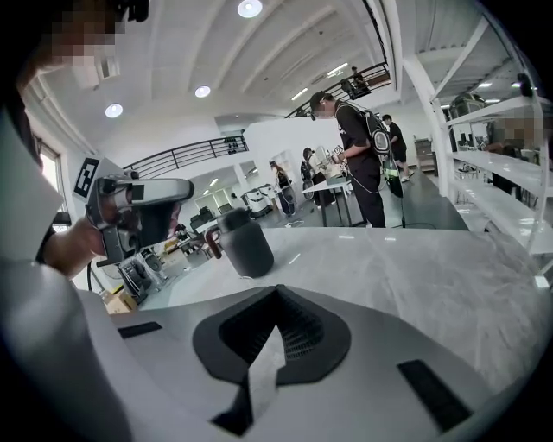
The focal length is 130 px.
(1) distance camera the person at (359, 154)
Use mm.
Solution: 976 mm.
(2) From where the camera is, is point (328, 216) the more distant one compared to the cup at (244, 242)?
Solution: Yep.
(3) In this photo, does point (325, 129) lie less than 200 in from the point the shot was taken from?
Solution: Yep.
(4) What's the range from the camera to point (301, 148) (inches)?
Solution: 141.6 in.
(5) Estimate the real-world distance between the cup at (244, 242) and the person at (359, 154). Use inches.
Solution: 47.8 in.
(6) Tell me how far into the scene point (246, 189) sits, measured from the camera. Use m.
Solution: 5.304 m.
